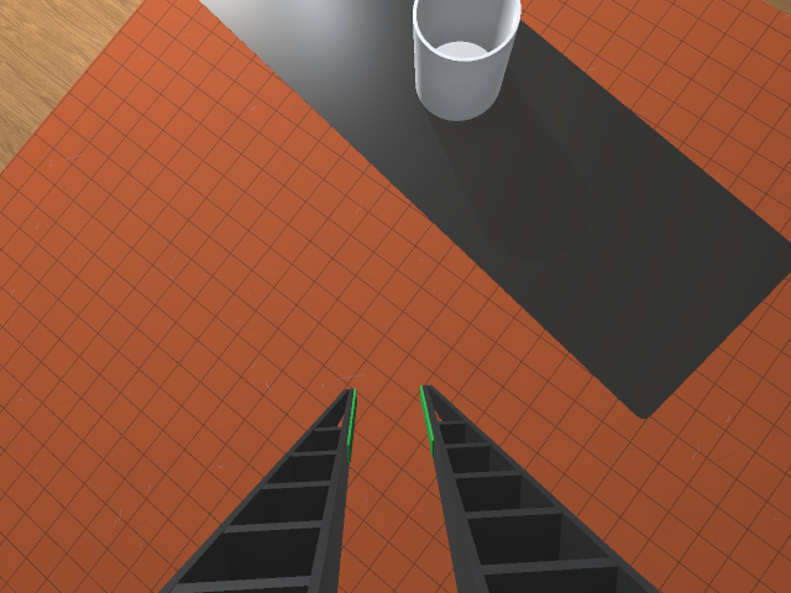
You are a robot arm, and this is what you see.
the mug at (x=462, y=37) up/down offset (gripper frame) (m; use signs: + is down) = -0.23
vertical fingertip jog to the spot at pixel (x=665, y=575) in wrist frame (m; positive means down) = 0.27
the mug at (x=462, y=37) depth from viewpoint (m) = 0.44
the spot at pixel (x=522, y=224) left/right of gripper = right
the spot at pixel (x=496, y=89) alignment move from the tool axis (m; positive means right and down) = 0.11, -0.17
